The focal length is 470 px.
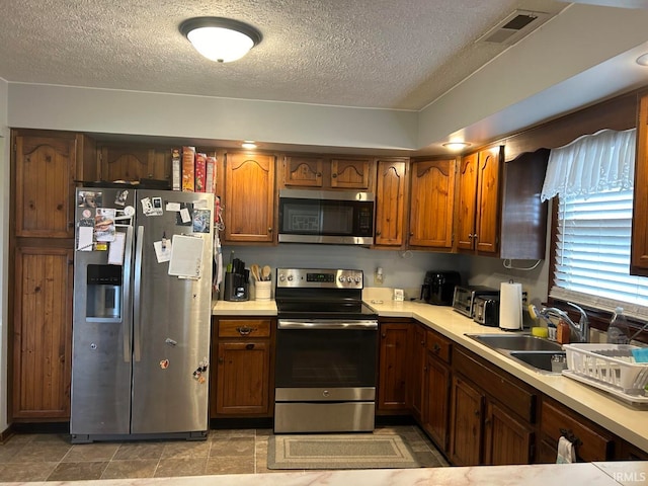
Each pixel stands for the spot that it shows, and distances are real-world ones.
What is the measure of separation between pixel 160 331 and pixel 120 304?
12.2 inches

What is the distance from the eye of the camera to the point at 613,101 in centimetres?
207

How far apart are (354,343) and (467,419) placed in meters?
1.01

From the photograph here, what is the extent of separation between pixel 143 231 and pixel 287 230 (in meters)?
1.08

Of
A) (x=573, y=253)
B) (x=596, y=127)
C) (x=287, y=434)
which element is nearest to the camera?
(x=596, y=127)

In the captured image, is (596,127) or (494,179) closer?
(596,127)

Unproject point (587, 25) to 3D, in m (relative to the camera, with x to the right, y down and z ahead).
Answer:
(0.99, -0.81, 1.76)

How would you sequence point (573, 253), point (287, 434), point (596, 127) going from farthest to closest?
1. point (287, 434)
2. point (573, 253)
3. point (596, 127)

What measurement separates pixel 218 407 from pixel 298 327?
836 mm

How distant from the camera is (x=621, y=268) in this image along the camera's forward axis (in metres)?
2.46

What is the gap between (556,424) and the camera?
73.3 inches

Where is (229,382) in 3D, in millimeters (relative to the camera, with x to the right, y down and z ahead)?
(-688, 1012, 3414)

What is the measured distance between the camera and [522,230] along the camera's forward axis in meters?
3.02

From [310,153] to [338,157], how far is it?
228mm

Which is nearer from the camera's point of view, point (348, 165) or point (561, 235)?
point (561, 235)

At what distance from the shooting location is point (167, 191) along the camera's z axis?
10.1 feet

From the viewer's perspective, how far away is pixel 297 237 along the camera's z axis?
12.1 feet

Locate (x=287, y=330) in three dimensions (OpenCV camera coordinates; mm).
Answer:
(-264, 625, 3354)

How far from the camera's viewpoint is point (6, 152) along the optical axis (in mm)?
3104

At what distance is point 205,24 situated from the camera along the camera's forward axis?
2.07 meters

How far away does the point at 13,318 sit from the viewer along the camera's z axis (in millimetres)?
3197

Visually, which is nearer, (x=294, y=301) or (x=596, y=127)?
(x=596, y=127)

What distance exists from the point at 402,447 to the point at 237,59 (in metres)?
2.69
